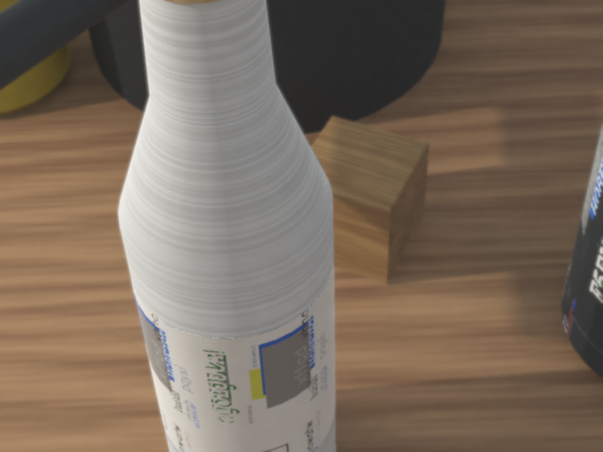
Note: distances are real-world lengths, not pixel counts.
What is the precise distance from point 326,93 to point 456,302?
0.412 feet

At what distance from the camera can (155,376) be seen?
0.330m

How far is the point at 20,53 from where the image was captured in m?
0.364

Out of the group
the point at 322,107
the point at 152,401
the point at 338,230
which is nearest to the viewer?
the point at 152,401

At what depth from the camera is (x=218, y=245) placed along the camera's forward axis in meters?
0.269

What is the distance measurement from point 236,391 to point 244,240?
0.060m

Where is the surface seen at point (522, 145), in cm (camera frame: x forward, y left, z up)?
(51.2, -10.7, 3.9)

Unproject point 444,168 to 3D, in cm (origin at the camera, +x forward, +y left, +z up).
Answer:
(50.2, -6.8, 2.7)

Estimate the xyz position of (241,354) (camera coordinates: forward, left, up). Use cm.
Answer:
(29.6, 1.7, -3.6)

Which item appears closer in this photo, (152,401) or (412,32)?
(152,401)

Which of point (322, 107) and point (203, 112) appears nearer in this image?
point (203, 112)

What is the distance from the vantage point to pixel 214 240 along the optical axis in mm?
268

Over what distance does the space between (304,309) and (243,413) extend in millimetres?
43

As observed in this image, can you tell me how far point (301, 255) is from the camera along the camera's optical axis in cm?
28.0

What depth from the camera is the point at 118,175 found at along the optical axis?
505 millimetres

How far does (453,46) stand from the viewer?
56.8cm

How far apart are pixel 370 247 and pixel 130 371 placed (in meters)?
0.111

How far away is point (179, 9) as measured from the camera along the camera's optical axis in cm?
23.2

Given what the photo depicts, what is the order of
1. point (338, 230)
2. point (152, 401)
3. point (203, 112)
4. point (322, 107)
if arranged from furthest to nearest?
1. point (322, 107)
2. point (338, 230)
3. point (152, 401)
4. point (203, 112)

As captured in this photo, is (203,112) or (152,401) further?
(152,401)

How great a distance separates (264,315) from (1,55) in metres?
0.141

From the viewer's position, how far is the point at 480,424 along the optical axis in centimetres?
40.3

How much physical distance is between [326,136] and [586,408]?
154 mm
